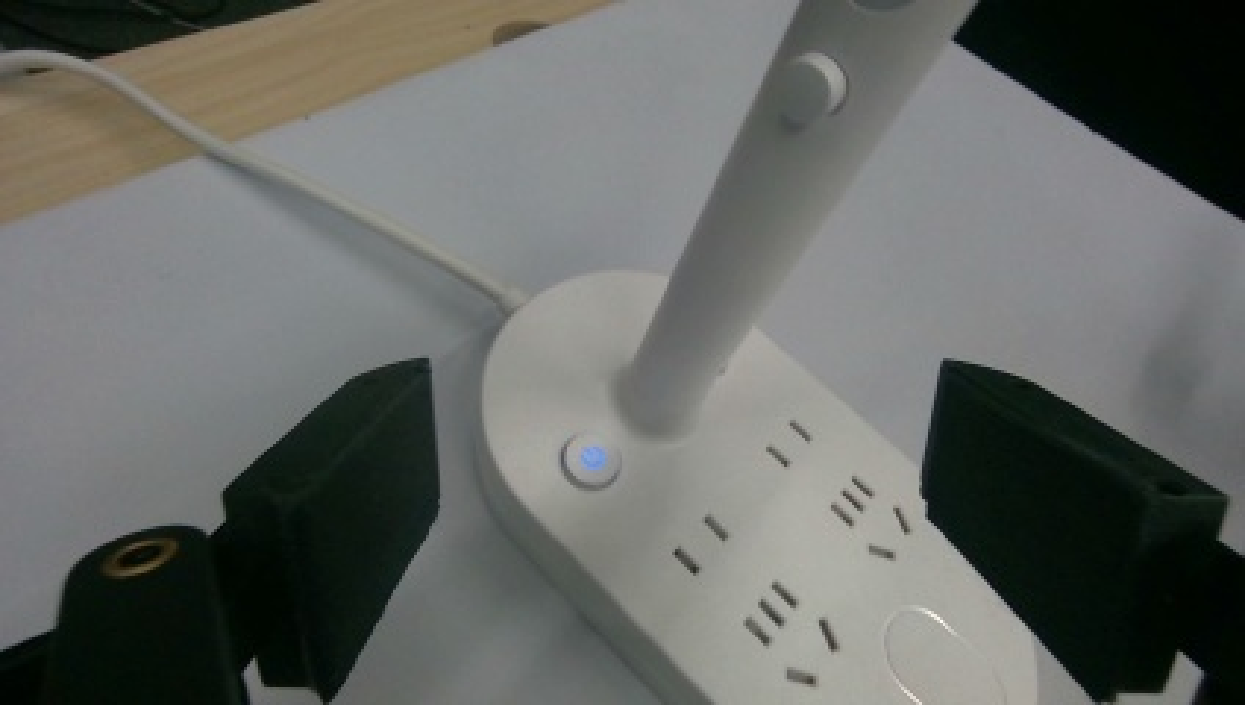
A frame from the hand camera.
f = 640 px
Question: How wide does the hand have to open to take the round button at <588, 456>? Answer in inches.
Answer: My estimate is 0.6 in.

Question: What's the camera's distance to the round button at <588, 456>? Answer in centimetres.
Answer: It's about 17.0 cm away.

